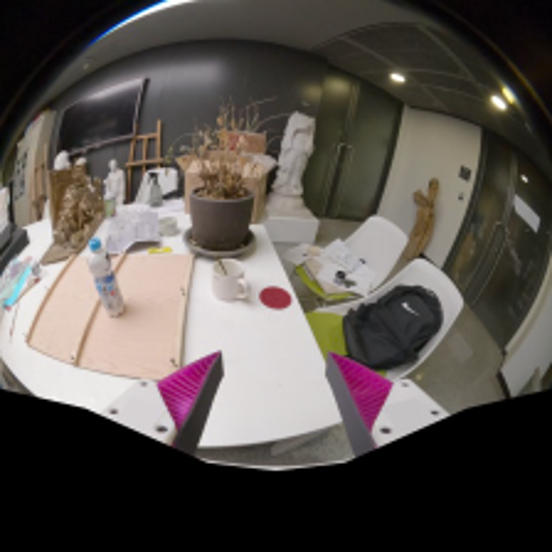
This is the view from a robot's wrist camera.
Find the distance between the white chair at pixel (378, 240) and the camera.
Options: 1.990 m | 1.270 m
1.270 m
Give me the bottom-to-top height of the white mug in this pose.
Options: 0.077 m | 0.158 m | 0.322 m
0.077 m
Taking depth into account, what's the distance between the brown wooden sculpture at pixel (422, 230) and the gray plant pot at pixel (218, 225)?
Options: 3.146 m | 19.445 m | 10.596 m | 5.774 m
3.146 m
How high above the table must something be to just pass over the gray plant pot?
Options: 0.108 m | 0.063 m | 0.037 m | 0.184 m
0.184 m
